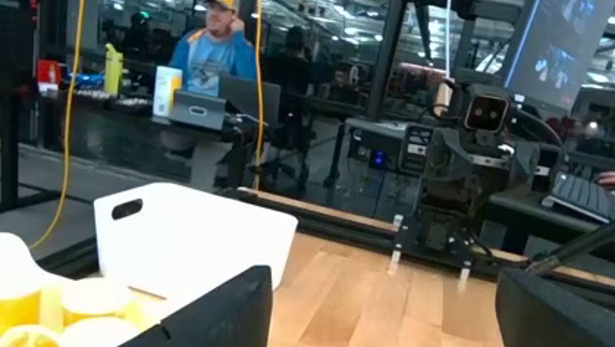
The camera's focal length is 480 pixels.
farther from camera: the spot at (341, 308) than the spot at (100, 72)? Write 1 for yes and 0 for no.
0
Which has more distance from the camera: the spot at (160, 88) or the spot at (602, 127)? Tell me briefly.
The spot at (602, 127) is the farther one.
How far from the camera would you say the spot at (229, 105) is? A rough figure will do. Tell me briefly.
That's 237 cm.
